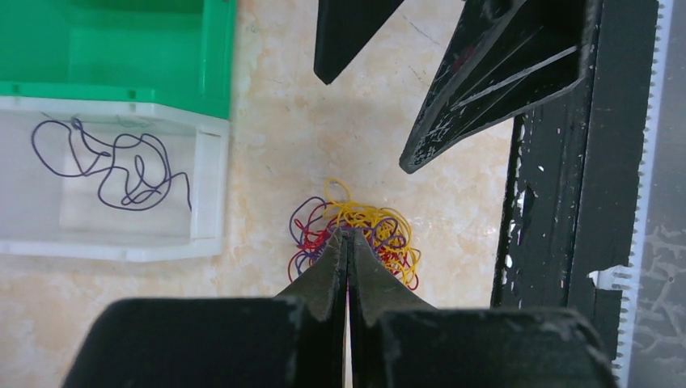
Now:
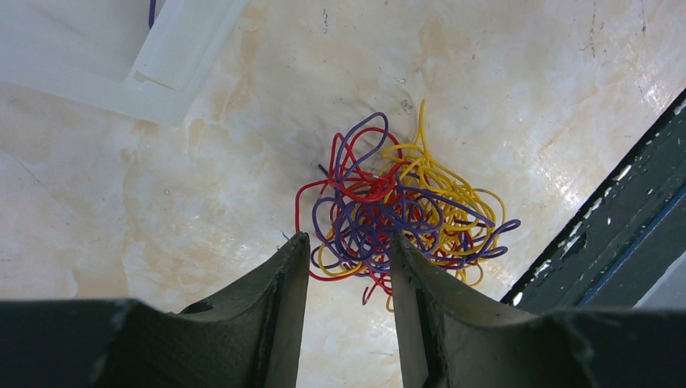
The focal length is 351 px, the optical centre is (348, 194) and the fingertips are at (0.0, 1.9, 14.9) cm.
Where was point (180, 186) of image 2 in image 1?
[243, 284]
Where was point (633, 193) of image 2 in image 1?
[543, 140]
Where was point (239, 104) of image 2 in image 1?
[250, 230]
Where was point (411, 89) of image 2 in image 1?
[331, 173]
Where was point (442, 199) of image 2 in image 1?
[359, 225]
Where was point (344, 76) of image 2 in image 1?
[292, 189]
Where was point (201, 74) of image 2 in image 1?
[221, 225]
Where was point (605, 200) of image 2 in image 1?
[523, 157]
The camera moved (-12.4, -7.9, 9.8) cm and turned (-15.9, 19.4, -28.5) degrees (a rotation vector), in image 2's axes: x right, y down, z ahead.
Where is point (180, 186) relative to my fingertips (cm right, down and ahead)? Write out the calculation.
In image 1: (243, 284)
Lens distortion: small
With the camera's turn undone = (243, 284) rotated by (15.9, -19.4, 28.5) degrees = (87, 91)
Shift in y = 91 - 186 = -95 px
Pixels from centre = 91 - 194 = -103 px
Depth = (focal length * move down - pixels from centre * move ahead) / shift = (351 * (-7.9) - (-103) * 9.8) / (-95) = (-2772.9 - (-1009.4)) / (-95) = -1763.5 / (-95) = 18.6 cm
Right of the camera = (x - centre x) * depth / focal length = (180 - 348) * 18.6 / 351 = -8.9 cm
Down from the camera = (y - centre y) * depth / focal length = (186 - 194) * 18.6 / 351 = -0.4 cm
Offset = (right, down, depth) - fingertips = (-8.9, -0.4, 18.6) - (0.0, 1.9, 14.9) = (-8.9, -2.3, 3.7) cm
Is that point where the fingertips would close? no
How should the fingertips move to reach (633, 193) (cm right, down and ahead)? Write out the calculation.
In image 1: (543, 140)
Lens distortion: small
With the camera's turn undone = (543, 140) rotated by (15.9, -19.4, 28.5) degrees = (441, 118)
Shift in x = 441 - 633 = -192 px
Pixels from centre = 441 - 348 = 93 px
Depth = (focal length * move right - pixels from centre * move ahead) / shift = (351 * (-12.4) - 93 * 9.8) / (-192) = (-4352.4 - 911.4) / (-192) = -5263.8 / (-192) = 27.4 cm
Right of the camera: about 22.6 cm
Down from the camera: about 0.0 cm
Offset = (right, down, depth) - fingertips = (22.6, 0.0, 27.4) - (0.0, 1.9, 14.9) = (22.6, -1.9, 12.5) cm
Is that point where the fingertips would close? no
